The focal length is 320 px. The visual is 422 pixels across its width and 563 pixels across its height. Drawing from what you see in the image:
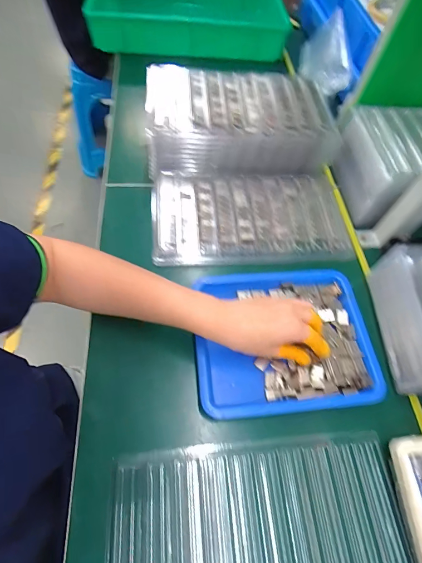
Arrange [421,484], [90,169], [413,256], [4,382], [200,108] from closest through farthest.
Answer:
[4,382]
[421,484]
[413,256]
[200,108]
[90,169]

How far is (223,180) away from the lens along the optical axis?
51.2 centimetres

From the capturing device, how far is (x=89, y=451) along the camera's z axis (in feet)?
1.101

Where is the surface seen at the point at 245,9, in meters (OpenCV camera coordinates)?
(0.101, -0.797, 0.929)

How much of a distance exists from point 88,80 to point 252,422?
4.394 ft

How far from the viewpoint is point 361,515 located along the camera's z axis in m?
0.330

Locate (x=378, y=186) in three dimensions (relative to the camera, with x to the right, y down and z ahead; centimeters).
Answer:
(24.3, -13.8, 46.0)

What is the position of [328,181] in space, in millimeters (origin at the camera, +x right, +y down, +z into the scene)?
(197, -167, 528)

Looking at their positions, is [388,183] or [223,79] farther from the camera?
[223,79]

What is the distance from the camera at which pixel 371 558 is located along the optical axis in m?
0.312

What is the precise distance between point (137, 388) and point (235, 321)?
142 millimetres

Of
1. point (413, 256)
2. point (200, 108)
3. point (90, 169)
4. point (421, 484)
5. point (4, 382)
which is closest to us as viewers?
point (4, 382)

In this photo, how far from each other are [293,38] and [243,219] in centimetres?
63.0

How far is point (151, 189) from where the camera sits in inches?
20.00

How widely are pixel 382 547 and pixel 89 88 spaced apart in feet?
4.979

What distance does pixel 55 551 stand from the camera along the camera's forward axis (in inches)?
11.30

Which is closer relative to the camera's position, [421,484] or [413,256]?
[421,484]

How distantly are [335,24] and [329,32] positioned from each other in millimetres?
21

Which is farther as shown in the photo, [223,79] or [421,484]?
[223,79]

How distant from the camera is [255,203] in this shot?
0.499 meters

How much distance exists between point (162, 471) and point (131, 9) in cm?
81.8

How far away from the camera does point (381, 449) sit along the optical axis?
352 mm

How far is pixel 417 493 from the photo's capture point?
1.020 feet
